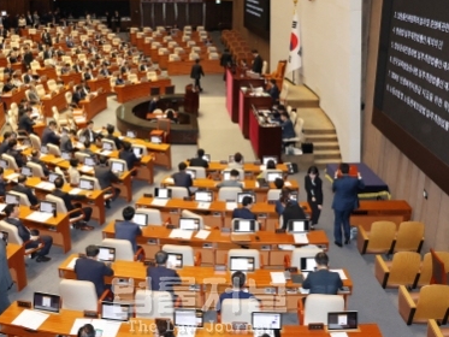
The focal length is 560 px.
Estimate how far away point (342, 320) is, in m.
6.49
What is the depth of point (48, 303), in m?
6.85
